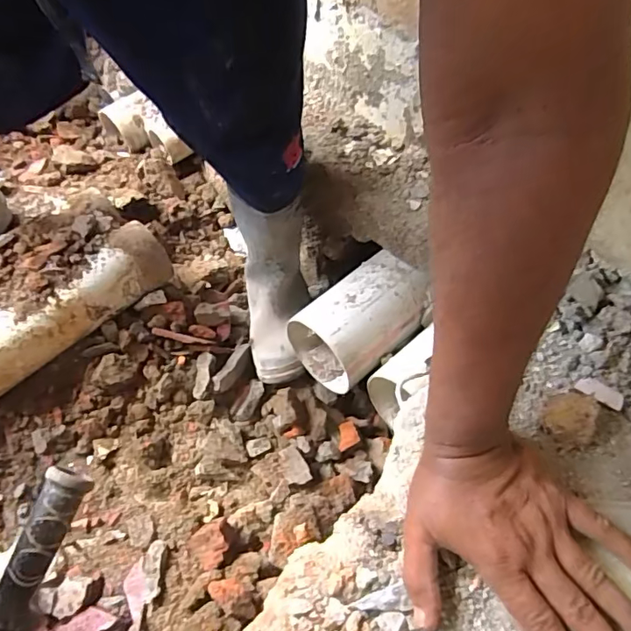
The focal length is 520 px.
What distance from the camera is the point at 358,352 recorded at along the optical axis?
2.468 ft

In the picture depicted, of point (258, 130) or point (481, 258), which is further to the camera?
point (258, 130)

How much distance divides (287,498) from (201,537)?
0.425ft

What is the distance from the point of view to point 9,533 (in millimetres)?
711

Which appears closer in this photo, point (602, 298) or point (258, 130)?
point (602, 298)

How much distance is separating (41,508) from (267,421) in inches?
16.90

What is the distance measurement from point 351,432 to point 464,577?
1.562 ft

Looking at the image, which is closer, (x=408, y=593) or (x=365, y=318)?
(x=408, y=593)

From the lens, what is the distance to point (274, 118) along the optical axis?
646 mm

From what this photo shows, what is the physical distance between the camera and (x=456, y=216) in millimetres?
262

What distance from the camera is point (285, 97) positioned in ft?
2.132

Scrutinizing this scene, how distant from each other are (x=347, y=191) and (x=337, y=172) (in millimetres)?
35

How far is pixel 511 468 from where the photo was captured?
1.143ft

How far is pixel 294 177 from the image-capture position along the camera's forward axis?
0.774 m

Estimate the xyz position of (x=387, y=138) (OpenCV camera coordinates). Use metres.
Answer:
(0.112, -0.275, 0.806)

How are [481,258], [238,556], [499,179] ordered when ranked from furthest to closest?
[238,556] > [481,258] > [499,179]

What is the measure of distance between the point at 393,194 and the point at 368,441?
0.393 metres

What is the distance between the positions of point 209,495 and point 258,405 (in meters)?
0.166

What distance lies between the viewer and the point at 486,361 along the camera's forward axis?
30.4cm

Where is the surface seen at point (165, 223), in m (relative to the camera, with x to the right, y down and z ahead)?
(-0.316, -0.194, 1.089)

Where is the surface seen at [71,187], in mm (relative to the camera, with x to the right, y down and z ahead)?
(-522, -275, 1108)

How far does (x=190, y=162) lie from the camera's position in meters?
1.203

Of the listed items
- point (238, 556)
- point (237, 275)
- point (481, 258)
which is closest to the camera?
point (481, 258)
